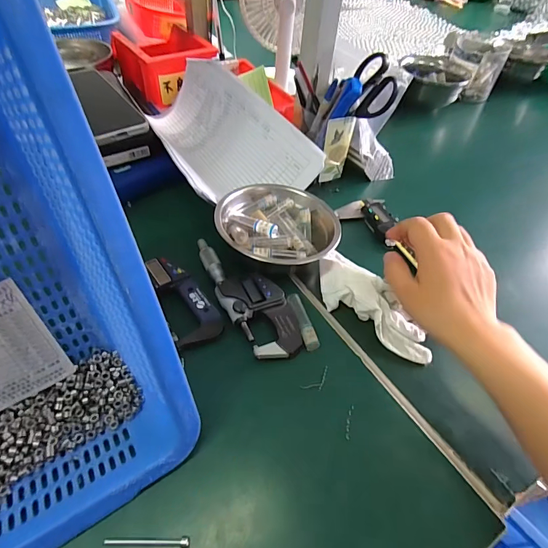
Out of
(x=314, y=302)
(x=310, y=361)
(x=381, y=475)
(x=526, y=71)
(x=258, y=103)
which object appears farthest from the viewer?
(x=526, y=71)

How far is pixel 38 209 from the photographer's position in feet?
0.815

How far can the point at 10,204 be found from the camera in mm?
242

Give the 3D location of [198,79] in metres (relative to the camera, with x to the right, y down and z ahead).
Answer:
(-0.113, -0.292, 0.564)

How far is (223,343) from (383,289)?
0.161 m

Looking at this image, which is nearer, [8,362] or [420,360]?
[8,362]

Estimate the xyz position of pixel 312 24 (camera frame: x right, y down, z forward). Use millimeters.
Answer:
(44, -286, 432)

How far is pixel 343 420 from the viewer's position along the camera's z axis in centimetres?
30.3

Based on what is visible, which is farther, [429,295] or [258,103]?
[258,103]

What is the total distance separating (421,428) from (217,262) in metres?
0.239

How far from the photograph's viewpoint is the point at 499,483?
0.919ft

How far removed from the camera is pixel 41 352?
0.902ft

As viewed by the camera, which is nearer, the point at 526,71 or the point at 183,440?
the point at 183,440

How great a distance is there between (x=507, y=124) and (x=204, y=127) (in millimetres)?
716

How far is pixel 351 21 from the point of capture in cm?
104.4

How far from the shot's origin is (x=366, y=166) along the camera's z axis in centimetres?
50.9

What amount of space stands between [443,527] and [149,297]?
0.253 meters

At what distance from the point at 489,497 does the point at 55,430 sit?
1.064 feet

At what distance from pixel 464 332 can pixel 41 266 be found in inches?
12.31

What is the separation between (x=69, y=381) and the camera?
0.961ft

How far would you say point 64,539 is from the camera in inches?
9.41

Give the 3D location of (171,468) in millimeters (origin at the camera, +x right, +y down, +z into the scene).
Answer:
(-73, 139, 269)

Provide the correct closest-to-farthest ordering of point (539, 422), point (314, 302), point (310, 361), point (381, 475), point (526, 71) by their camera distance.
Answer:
point (539, 422)
point (381, 475)
point (310, 361)
point (314, 302)
point (526, 71)
